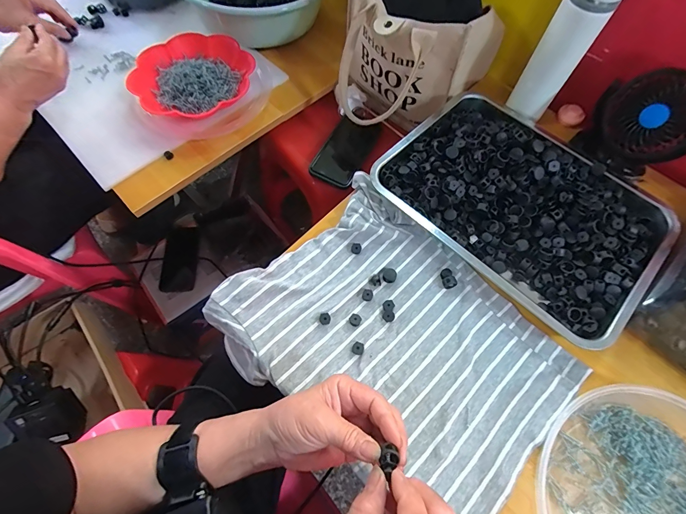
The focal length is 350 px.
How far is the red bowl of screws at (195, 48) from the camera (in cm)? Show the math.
Edge pixels: (127, 75), (251, 75)
Real size ≈ 21.8 cm
Size in pixels = 251 − 127 = 124 px
Depth = focal length × real size ÷ size in pixels = 350 × 21.8 ÷ 124 = 61.5 cm
